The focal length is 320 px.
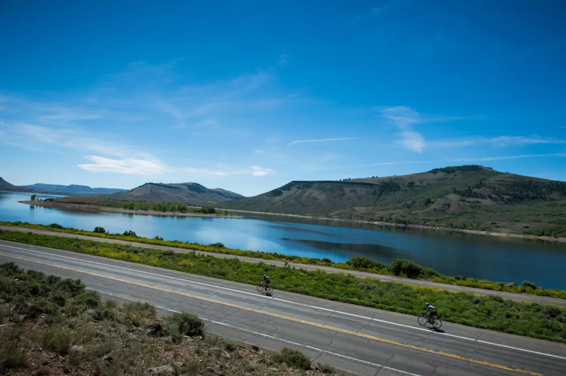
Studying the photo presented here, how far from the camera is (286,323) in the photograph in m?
17.9

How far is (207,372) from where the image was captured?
10.2 metres

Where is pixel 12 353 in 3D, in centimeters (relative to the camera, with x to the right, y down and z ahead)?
(-657, 402, 783)

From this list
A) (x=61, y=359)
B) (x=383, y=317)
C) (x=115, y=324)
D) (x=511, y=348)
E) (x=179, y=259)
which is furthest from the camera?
(x=179, y=259)

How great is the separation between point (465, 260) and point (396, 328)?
67270 millimetres

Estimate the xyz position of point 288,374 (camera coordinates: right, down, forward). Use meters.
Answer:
(0.21, 6.59, 11.38)

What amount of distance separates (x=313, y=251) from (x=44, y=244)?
51772 mm

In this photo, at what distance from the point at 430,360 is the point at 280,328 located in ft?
23.8

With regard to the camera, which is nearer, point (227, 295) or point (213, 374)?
point (213, 374)

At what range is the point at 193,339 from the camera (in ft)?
44.9

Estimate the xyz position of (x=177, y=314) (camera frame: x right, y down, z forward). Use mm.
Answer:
(-5014, 6008, 15250)

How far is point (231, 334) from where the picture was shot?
52.3 ft

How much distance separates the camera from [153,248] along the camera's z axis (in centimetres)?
4300

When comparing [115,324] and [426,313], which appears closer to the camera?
[115,324]

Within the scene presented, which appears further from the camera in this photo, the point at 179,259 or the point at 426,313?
the point at 179,259

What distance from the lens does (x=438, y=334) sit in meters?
17.5

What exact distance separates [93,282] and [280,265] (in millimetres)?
19914

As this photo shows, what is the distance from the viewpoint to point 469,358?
14.6 m

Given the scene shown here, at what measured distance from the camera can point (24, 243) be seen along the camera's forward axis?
39156mm

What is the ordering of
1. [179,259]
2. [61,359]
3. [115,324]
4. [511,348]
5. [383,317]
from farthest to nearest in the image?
[179,259] > [383,317] > [511,348] > [115,324] > [61,359]

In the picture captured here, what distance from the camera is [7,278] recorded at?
16922 millimetres

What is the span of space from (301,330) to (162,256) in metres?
24.7

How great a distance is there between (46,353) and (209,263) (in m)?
25.2
